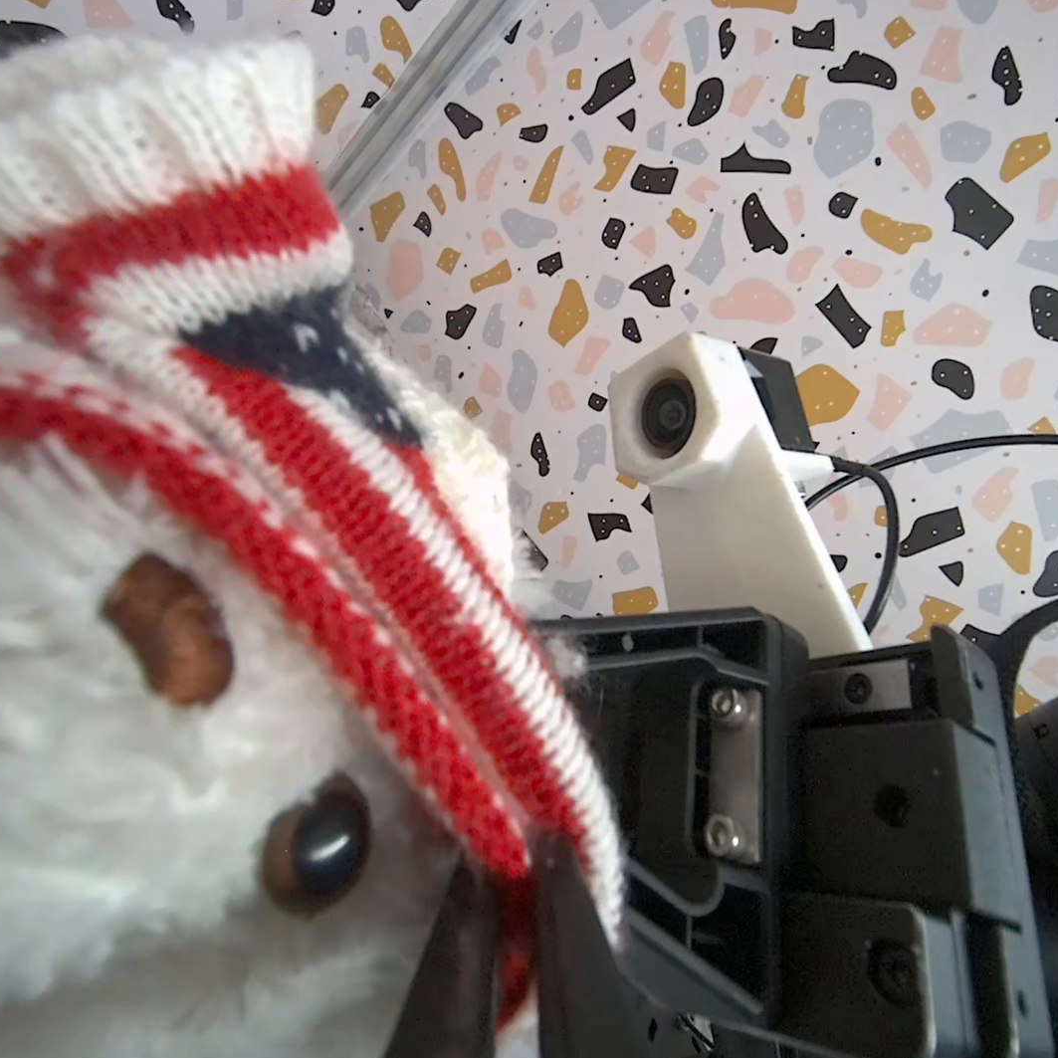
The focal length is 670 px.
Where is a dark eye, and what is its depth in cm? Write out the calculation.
Location: (318, 834)
Edges: (291, 808), (347, 891)
Span in pixels = √((347 − 291)² + (891 − 808)²) = 100 px
Real span ≈ 1.2 cm
Distance from the camera = focal length × real span / span in pixels = 670 × 1.2 / 100 = 8.0 cm
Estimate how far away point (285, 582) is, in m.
0.072
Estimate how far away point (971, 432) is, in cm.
58.5
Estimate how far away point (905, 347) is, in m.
0.598
